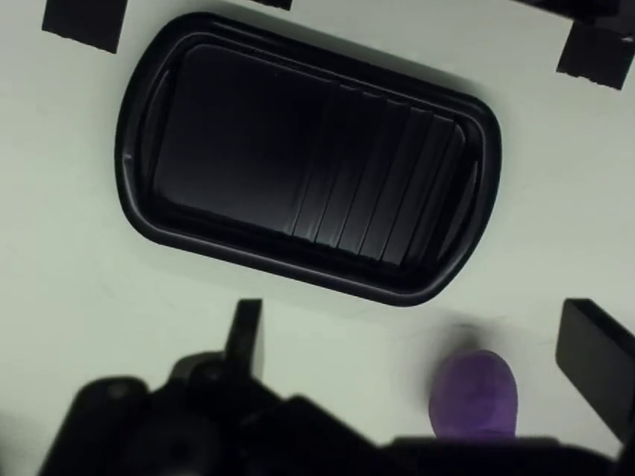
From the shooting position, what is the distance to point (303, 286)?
42.0cm

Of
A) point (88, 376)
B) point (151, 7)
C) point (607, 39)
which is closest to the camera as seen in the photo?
point (151, 7)

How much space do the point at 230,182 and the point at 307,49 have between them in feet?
0.339

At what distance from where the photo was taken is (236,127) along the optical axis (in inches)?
14.83

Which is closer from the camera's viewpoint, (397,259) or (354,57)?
(354,57)

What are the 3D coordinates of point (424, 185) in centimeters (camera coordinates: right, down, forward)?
(7.6, -3.8, 39.5)

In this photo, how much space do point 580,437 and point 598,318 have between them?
39.2 cm

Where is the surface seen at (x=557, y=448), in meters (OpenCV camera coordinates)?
(0.042, 0.037, 0.096)

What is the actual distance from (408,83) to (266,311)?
0.197m

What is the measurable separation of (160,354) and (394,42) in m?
0.290

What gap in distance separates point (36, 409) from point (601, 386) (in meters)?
0.431

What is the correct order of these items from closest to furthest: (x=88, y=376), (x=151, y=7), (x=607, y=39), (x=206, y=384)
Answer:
1. (x=206, y=384)
2. (x=151, y=7)
3. (x=607, y=39)
4. (x=88, y=376)

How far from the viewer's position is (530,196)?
0.413 metres

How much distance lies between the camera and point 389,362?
1.449 ft

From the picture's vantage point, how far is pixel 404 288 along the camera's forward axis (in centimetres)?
40.4

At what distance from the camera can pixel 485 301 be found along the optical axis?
0.433 m

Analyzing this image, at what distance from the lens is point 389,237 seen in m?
0.405

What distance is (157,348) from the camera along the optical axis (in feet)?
1.394

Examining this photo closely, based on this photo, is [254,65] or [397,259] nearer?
[254,65]

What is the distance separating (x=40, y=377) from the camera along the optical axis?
42.5 cm

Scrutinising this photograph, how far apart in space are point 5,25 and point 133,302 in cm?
20.7

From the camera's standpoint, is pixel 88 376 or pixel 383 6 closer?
pixel 383 6

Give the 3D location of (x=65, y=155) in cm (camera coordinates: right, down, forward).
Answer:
(-17.8, -5.8, 38.2)
